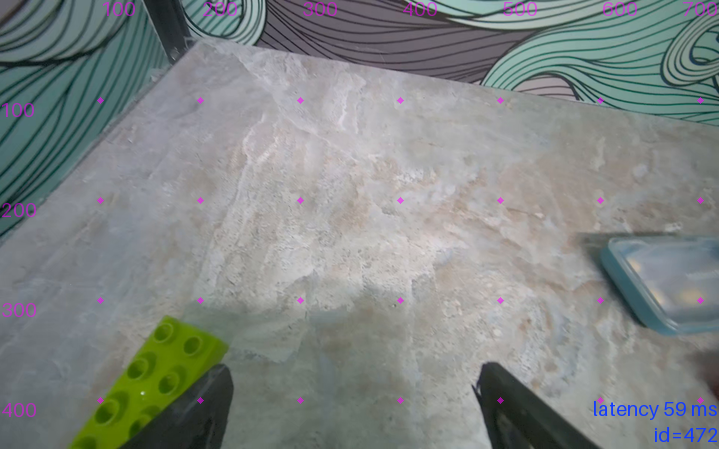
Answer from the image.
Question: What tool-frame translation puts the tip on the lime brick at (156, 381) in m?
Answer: Shift 0.096 m left, 0.029 m down and 0.015 m forward.

